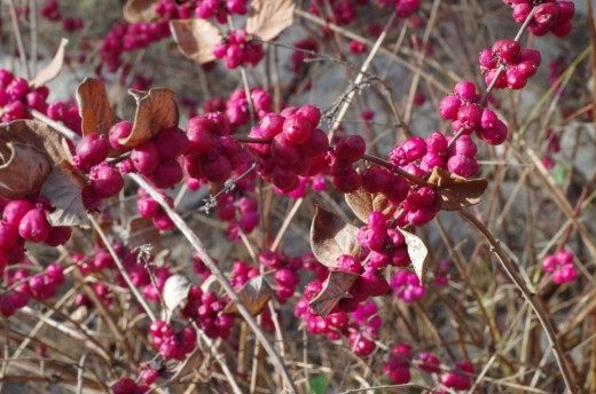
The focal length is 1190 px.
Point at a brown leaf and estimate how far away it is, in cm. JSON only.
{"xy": [65, 196], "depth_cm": 25.5}
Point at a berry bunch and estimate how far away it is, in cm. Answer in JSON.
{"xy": [290, 146], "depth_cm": 26.1}
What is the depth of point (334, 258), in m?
0.31
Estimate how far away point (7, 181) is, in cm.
25.1
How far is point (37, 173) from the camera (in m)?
0.26
